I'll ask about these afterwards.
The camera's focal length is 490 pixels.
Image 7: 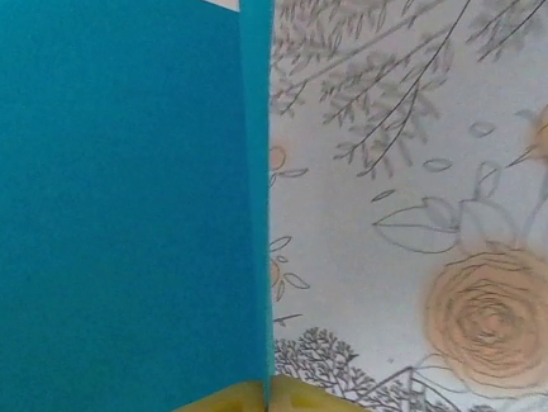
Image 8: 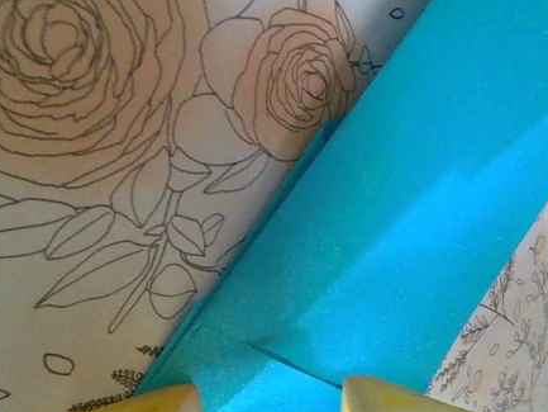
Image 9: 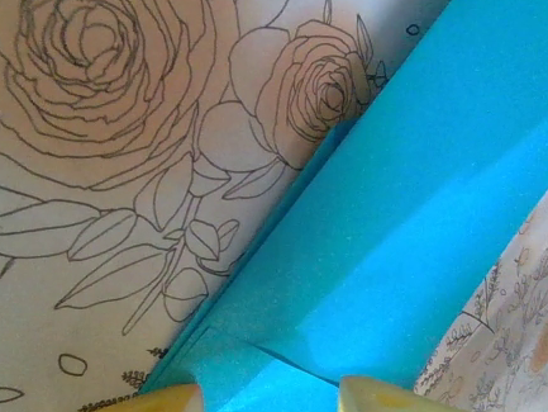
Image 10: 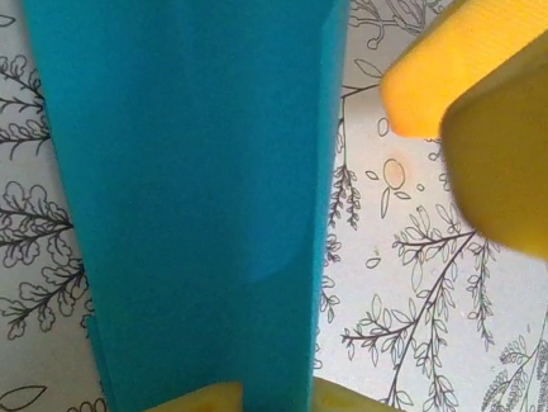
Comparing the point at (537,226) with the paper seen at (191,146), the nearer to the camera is the point at (537,226).
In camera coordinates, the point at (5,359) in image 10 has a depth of 3.0 inches.
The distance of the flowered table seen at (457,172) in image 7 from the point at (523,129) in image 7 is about 0.8 inches.
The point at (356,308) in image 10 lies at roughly 4.9 inches from the camera.
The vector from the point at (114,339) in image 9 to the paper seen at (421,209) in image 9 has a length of 2.9 inches.
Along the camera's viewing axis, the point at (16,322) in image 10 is 3.1 inches out.
